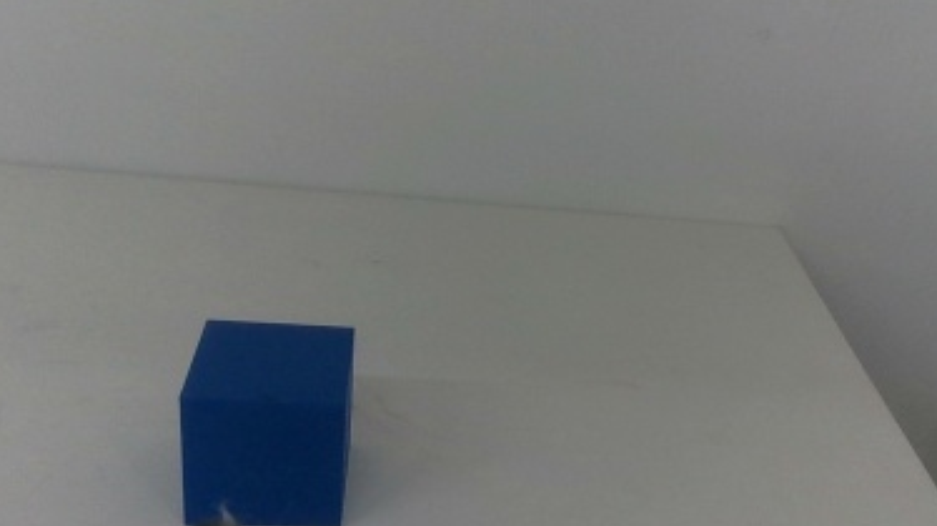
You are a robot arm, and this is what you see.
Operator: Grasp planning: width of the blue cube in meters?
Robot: 0.053 meters
